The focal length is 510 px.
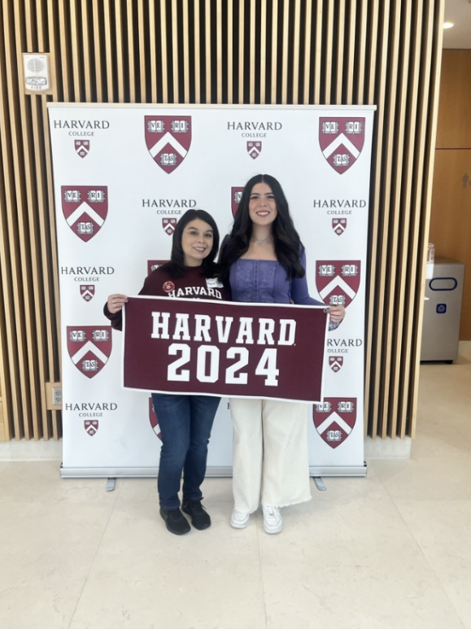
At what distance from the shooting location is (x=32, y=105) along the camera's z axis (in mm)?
3021

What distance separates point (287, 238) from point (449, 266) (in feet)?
11.9

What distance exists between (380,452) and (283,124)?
2.24m

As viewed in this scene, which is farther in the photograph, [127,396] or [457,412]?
[457,412]

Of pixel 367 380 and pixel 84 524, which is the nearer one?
pixel 84 524

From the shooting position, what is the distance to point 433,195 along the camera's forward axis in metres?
5.68

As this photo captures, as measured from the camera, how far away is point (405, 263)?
127 inches

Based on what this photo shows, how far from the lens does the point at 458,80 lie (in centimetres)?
547

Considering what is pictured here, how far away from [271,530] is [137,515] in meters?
0.75

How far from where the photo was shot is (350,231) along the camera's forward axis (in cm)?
302

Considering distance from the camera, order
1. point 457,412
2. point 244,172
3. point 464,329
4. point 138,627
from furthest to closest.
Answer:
point 464,329
point 457,412
point 244,172
point 138,627

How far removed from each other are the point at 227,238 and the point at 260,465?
1.21 meters

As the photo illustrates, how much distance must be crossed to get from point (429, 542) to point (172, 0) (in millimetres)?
3260

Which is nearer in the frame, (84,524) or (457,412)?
(84,524)

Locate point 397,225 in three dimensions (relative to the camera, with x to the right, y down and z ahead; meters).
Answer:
(1.01, -0.55, 3.19)

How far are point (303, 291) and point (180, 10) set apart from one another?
1882mm

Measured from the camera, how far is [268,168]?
2946 millimetres

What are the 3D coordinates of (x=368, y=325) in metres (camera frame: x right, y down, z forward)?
(0.85, 0.07, 3.28)

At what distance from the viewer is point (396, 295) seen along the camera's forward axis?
10.9 feet

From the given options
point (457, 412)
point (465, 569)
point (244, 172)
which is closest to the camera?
point (465, 569)

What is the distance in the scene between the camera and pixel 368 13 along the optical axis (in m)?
3.07

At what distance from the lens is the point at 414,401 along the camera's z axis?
11.2 feet

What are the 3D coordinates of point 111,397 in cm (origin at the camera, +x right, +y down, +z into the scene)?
(-76, 51, 313)
